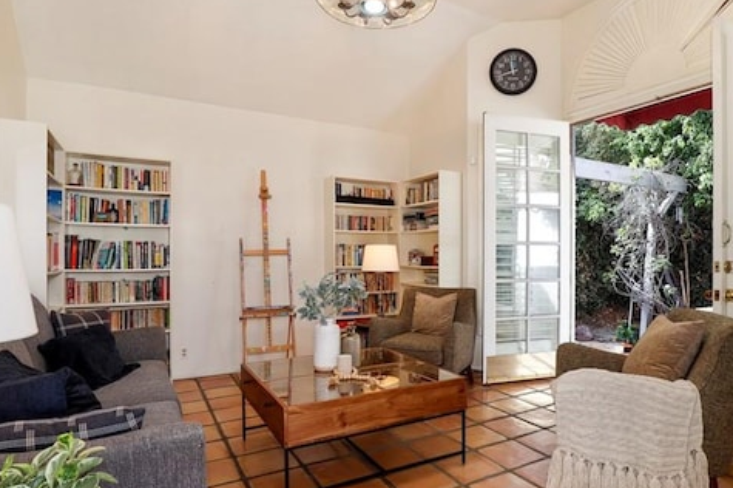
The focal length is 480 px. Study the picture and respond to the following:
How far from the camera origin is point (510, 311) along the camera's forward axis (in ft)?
13.2

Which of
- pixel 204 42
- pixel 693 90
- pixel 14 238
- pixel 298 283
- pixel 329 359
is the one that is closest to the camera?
pixel 14 238

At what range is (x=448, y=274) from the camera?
4.31 metres

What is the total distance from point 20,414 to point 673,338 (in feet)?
8.13

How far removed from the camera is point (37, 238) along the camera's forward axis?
334cm

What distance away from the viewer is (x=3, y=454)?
4.32 feet

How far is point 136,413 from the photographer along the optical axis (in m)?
1.53

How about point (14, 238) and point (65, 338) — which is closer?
point (14, 238)

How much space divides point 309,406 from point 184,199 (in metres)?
2.94

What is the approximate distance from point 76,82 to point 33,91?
301 mm

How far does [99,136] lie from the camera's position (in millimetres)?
4166

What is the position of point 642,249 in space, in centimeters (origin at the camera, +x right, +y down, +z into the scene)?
(345, 7, 563)

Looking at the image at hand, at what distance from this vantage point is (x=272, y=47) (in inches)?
165

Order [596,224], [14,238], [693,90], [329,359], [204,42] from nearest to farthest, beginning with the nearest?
[14,238]
[329,359]
[693,90]
[204,42]
[596,224]

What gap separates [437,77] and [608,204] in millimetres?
3138

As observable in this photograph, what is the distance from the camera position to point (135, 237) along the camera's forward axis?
4.33m

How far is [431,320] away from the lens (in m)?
3.91

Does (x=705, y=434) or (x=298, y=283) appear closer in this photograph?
(x=705, y=434)

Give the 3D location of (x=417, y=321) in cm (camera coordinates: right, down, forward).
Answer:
(44, 67, 402)

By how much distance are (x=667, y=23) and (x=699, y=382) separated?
284 centimetres

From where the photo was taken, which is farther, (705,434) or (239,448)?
(239,448)

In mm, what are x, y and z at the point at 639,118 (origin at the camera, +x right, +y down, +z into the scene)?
(2358, -1085, 3927)

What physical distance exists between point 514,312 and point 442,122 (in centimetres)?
198
